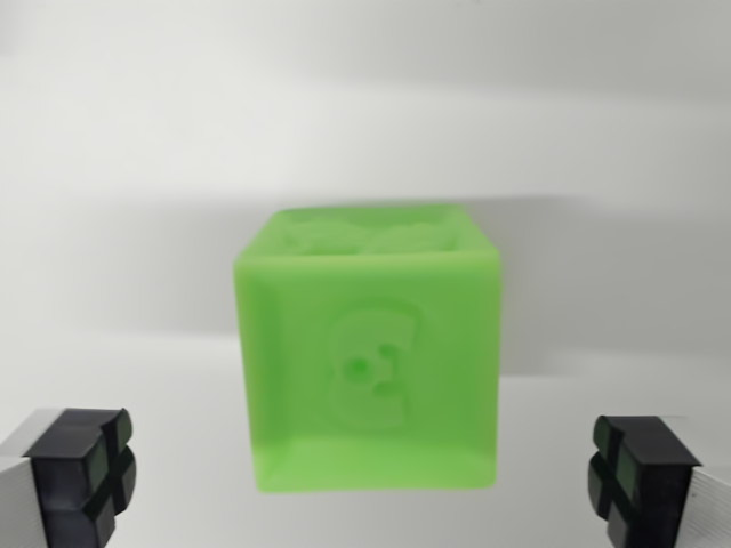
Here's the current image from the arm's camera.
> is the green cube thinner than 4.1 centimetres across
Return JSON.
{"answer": false}
